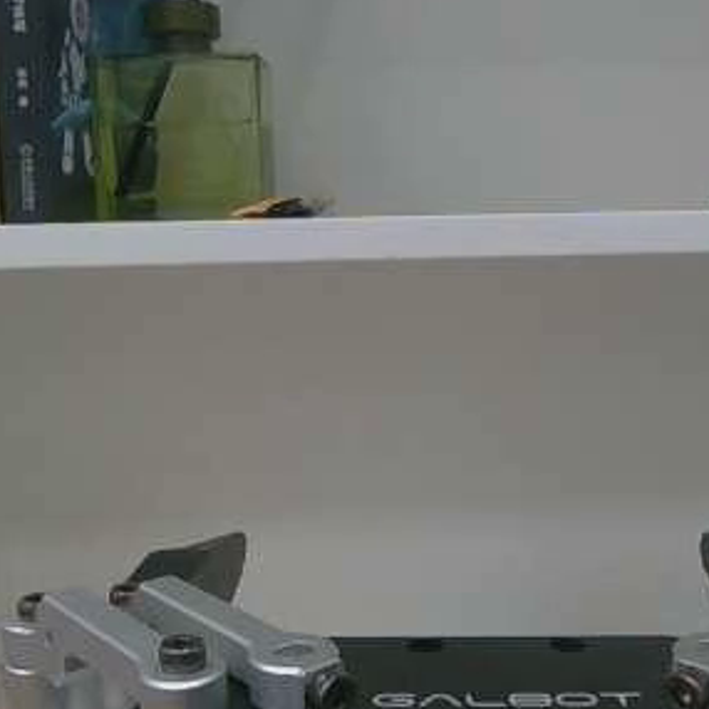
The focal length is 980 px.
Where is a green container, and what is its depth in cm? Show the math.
Pixel: (182, 110)
Endpoints: (96, 114), (264, 106)
Apparent span = √((264 − 96)² + (114 − 106)²) = 168 px
Physical span ≈ 8.9 cm
Distance from the camera = focal length × physical span ÷ apparent span = 980 × 8.9 ÷ 168 = 51.9 cm
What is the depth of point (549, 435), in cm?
67.8
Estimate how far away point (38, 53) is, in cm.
45.2
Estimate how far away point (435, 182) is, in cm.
65.4
